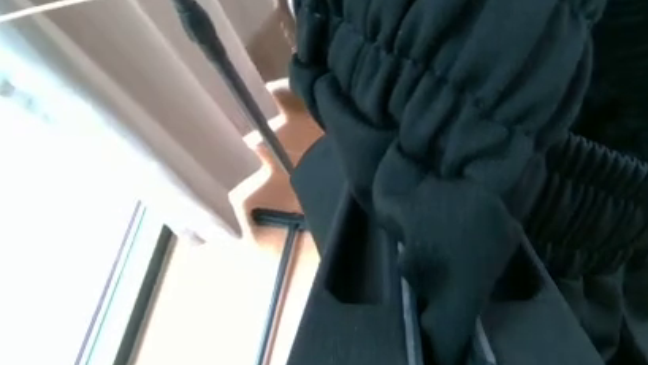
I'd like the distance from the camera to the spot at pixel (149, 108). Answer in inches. 41.6 in, roughly.
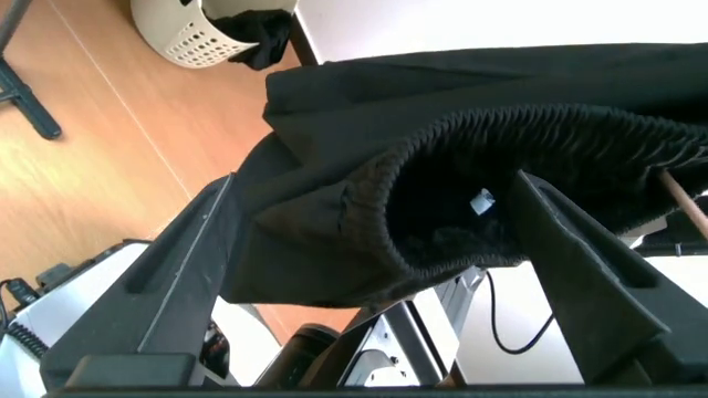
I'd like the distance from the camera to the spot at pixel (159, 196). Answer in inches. 45.1 in, roughly.
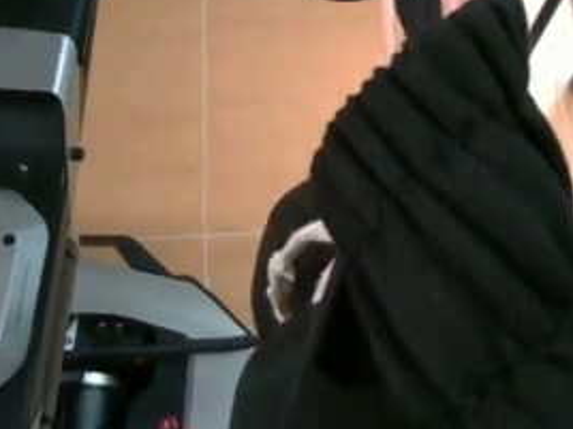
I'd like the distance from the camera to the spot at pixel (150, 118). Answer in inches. 62.5 in, roughly.
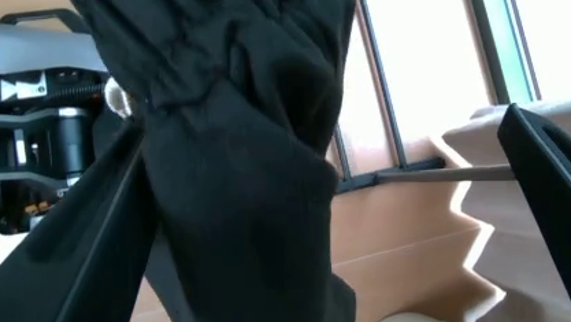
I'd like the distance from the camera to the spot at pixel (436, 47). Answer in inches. 50.5 in, roughly.
